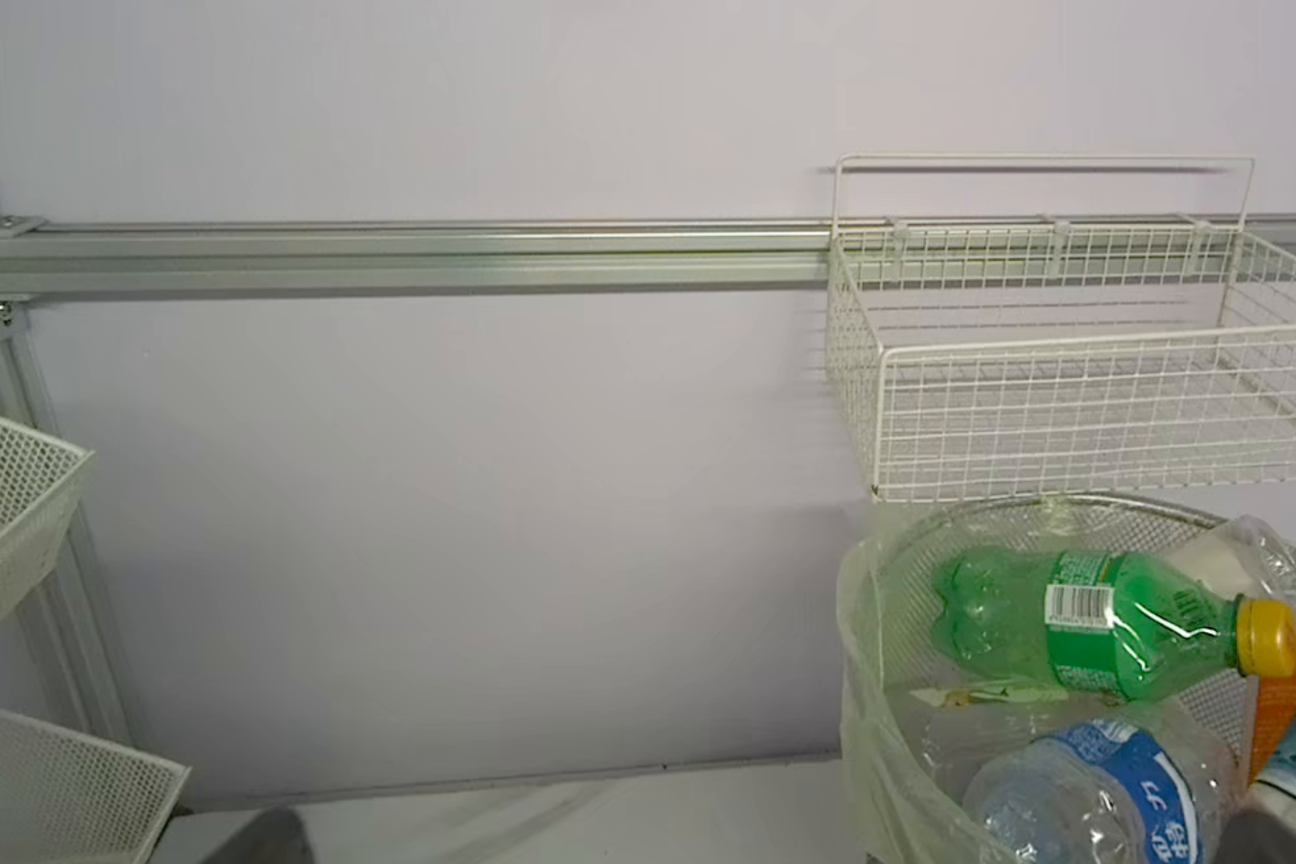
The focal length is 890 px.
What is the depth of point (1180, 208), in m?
0.574
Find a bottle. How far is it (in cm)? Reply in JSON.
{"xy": [1079, 618], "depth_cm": 40.4}
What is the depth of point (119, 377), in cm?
54.7
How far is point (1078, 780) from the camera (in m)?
0.307
